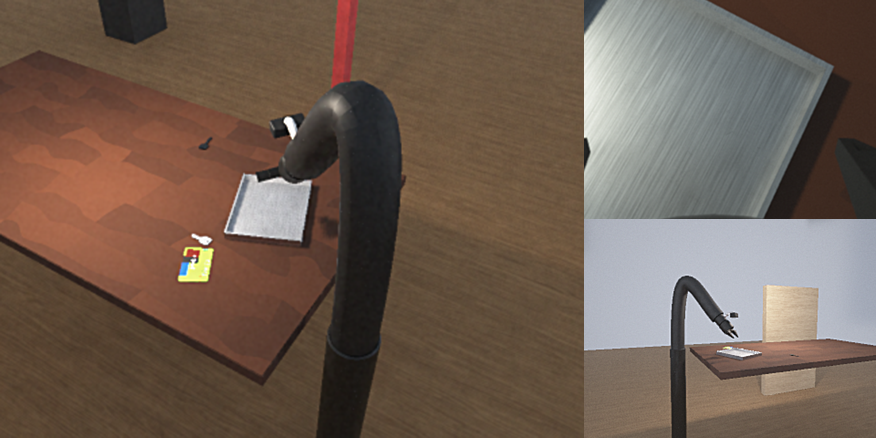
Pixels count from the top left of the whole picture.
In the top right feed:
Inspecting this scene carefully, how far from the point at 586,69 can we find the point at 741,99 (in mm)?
94

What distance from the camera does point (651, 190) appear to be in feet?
0.625

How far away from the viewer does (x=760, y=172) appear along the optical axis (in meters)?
0.199

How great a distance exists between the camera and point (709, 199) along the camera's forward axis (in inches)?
7.60

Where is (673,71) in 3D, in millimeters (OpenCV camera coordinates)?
(-34, -23, 206)

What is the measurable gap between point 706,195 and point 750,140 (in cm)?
4.1

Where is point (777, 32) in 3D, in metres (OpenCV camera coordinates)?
(0.031, -0.050, 0.222)

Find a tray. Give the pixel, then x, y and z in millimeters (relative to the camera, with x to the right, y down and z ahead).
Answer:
(660, 102), at (-41, -4, 201)

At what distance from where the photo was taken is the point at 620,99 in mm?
199

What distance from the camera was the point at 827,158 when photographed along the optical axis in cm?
20.9

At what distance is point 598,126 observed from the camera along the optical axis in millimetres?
194

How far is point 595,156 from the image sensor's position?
0.626 feet

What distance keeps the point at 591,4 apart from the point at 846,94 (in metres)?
0.169

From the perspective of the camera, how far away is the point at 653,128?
0.198m
